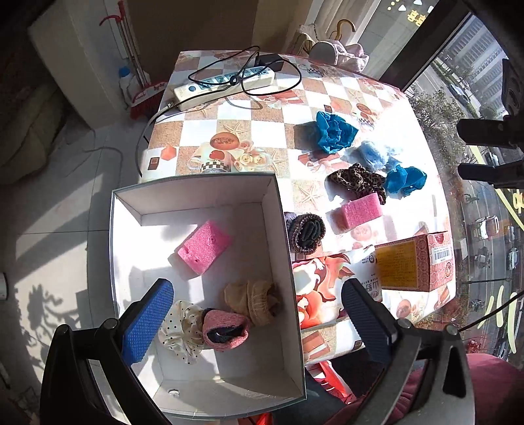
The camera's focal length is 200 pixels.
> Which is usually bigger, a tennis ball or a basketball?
A basketball is usually bigger than a tennis ball.
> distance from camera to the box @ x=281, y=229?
I'd estimate 22.7 cm.
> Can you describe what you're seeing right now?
I see a table with a patterned cloth next to a large white bin, with pink sponges, crumpled cloths and hair ties, a power strip with a black cable, and my black gripper fingers at the edge.
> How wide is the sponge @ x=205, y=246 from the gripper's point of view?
It measures about 5.0 cm.
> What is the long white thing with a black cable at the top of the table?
A power strip
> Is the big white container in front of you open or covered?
It is open, with no lid on it.
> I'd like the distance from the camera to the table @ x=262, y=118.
The table @ x=262, y=118 sits about 36.2 cm away.
